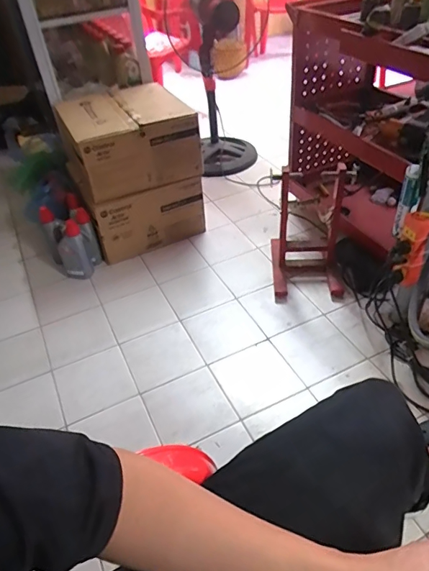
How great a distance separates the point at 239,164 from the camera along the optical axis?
2.245 metres

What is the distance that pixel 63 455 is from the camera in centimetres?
32.9

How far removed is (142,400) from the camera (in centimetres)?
121.3

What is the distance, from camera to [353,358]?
1.240 meters

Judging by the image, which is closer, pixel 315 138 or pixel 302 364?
pixel 302 364

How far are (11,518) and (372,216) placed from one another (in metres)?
1.925

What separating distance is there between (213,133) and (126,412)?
1.654 m

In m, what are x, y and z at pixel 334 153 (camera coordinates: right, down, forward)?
(0.519, -0.572, 1.900)

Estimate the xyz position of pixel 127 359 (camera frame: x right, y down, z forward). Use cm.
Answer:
(-26.2, 22.3, 132.4)

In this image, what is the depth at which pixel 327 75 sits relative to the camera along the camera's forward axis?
1657 mm

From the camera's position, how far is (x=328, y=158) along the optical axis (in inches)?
75.64

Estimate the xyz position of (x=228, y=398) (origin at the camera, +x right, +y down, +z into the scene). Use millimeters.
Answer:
(38, 305, 1181)

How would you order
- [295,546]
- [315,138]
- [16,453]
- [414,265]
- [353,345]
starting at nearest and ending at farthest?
[16,453], [295,546], [414,265], [353,345], [315,138]

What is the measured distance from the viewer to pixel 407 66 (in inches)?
47.26

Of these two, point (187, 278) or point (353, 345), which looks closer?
point (353, 345)

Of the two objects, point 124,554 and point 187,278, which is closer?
point 124,554

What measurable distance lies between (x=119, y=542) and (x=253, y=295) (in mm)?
1178

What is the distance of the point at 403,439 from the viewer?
0.494 metres

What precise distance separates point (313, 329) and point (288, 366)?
171 mm

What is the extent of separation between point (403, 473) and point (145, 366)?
895 millimetres

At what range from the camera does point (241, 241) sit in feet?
5.604

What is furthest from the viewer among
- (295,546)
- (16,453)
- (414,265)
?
(414,265)

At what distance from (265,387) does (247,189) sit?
114.1 cm
